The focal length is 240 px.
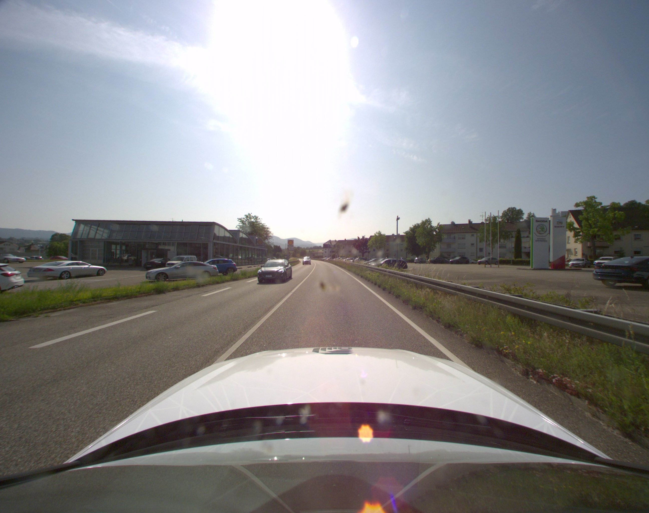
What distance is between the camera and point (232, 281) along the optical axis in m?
17.4

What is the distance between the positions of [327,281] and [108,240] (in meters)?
38.0

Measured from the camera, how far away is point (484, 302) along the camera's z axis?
4.77 metres

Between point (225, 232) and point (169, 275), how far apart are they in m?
24.6

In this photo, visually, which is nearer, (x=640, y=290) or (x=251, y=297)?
(x=251, y=297)

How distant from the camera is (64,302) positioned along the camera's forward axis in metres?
8.17

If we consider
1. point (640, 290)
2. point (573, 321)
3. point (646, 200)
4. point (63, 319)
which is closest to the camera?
point (573, 321)

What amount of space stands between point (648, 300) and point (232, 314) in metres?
14.1

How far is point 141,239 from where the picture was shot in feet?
116

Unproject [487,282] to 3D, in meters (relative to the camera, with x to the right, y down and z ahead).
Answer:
(10.52, 1.76, 16.08)

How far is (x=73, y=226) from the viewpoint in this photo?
118 feet

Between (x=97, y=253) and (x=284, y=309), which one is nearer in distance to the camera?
(x=284, y=309)

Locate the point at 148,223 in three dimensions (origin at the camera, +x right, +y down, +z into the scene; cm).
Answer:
(-2685, -470, 3618)

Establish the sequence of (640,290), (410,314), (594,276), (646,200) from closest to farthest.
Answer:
(410,314)
(640,290)
(594,276)
(646,200)

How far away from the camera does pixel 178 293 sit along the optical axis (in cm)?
1200

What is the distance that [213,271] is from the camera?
18.7m

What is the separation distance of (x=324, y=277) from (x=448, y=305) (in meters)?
13.1

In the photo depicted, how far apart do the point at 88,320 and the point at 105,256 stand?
127 ft

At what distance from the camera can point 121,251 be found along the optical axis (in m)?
35.4

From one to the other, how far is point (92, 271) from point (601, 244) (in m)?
77.5

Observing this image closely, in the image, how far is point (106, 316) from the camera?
707 cm

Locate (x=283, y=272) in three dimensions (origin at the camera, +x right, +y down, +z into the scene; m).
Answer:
(-3.15, 1.16, 16.83)
